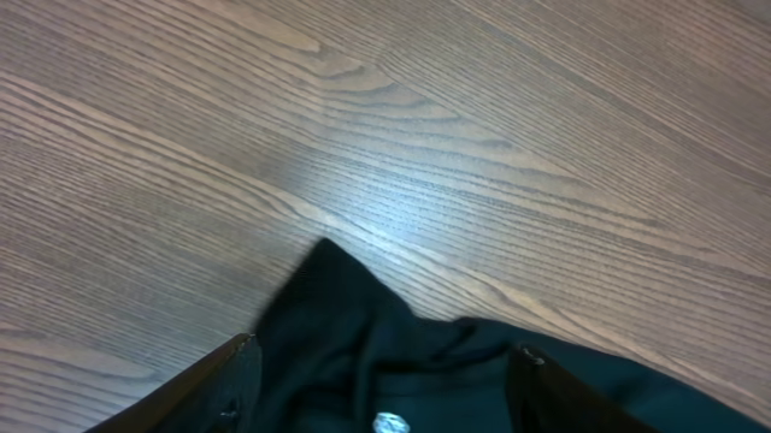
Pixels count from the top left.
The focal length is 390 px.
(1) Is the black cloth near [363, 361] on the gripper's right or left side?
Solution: left
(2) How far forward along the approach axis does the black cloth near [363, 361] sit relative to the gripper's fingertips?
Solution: approx. 162 mm
